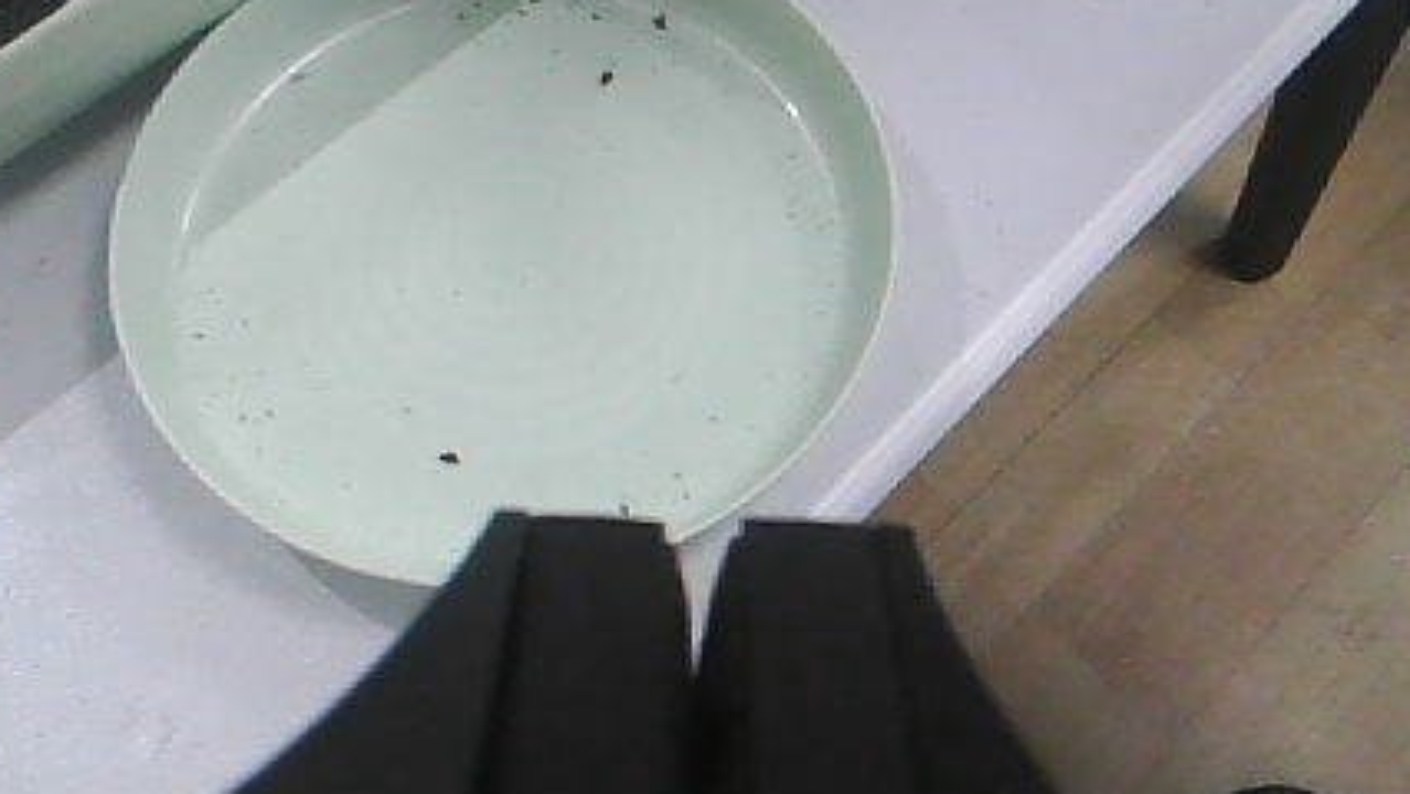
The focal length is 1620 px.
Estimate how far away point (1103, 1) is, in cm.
43.9
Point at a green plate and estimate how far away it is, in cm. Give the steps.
Pixel: (508, 216)
Edge pixels: (115, 305), (888, 169)
Apparent size = √((888 − 115)² + (305 − 169)²) = 785 px
True size ≈ 18.4 cm
Depth = focal length × true size ÷ apparent size = 1620 × 18.4 ÷ 785 = 38.0 cm
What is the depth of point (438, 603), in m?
0.098
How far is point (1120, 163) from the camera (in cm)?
41.3
